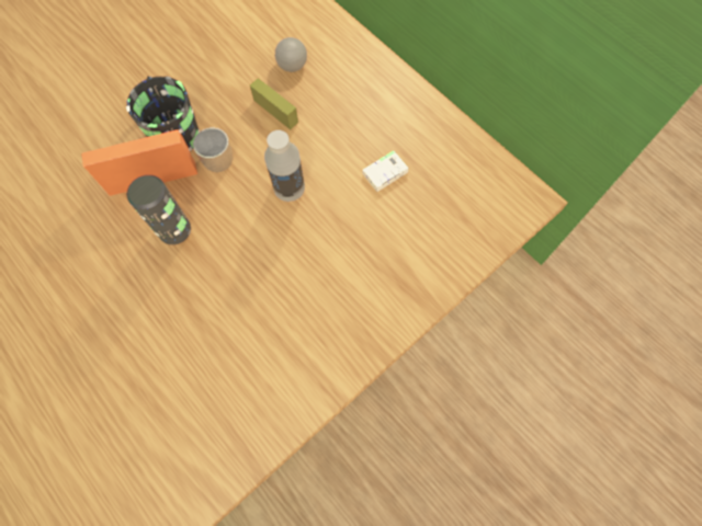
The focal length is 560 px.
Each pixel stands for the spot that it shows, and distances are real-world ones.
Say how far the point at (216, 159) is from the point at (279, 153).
Approximately 142 millimeters.

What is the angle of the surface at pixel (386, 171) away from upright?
Approximately 90°.

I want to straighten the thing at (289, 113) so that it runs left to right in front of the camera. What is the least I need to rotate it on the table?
Approximately 43°.

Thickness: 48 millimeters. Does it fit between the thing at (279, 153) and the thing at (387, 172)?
Yes.

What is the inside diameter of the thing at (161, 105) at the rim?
Approximately 86 millimeters.

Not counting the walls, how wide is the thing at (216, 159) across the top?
Approximately 52 millimeters.

